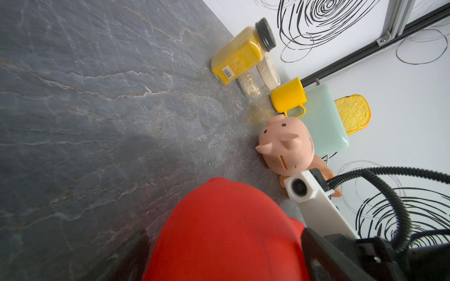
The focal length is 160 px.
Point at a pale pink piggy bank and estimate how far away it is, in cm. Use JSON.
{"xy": [285, 147], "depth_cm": 28.4}
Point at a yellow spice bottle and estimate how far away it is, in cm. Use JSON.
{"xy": [241, 55], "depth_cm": 24.8}
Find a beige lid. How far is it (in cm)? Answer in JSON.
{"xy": [266, 67], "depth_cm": 31.5}
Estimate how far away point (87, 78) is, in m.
0.124
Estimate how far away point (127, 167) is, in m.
0.128
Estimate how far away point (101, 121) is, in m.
0.123
